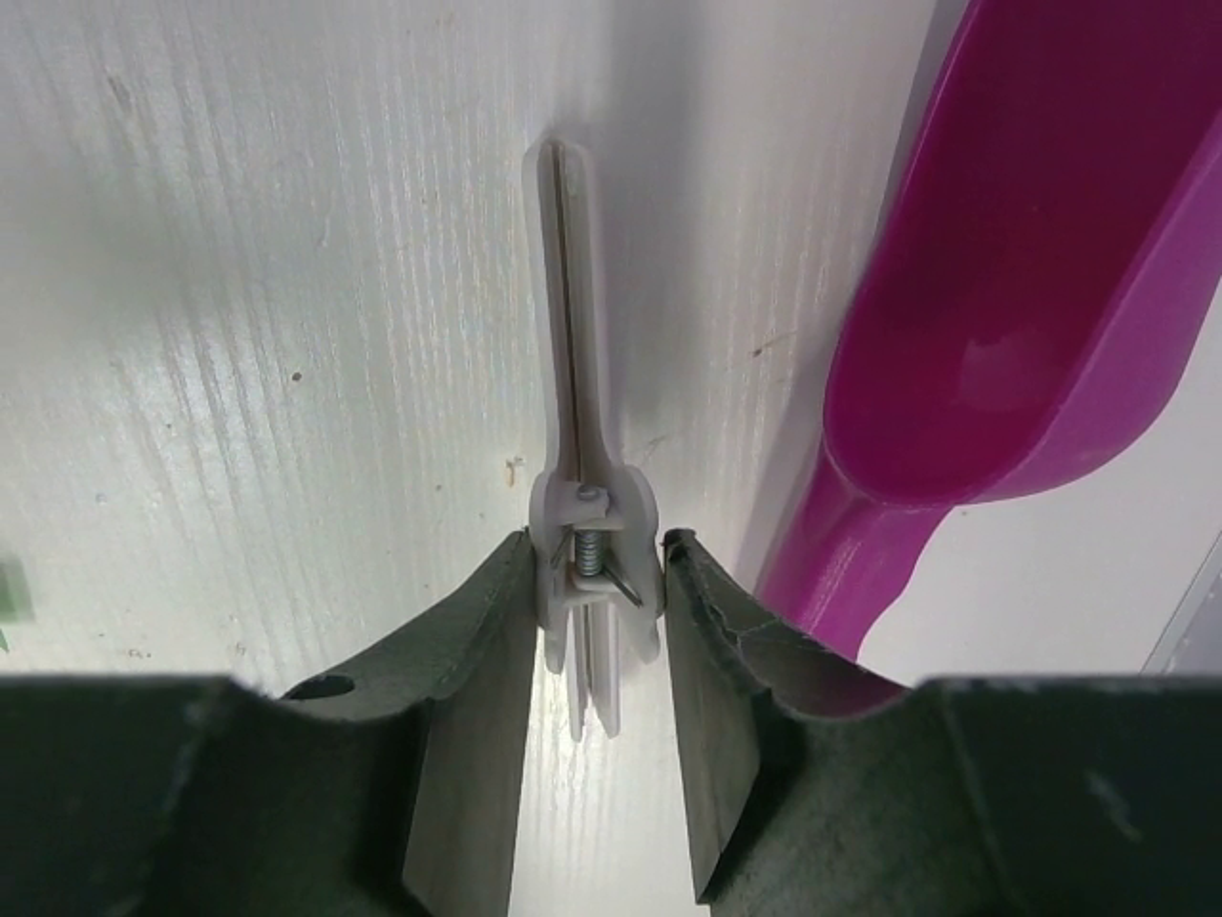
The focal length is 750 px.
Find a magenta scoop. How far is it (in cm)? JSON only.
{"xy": [1032, 287], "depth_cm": 12.1}
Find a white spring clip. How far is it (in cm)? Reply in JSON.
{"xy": [573, 325], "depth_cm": 15.2}
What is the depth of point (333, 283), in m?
0.14
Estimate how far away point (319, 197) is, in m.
0.14
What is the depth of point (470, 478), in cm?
17.0
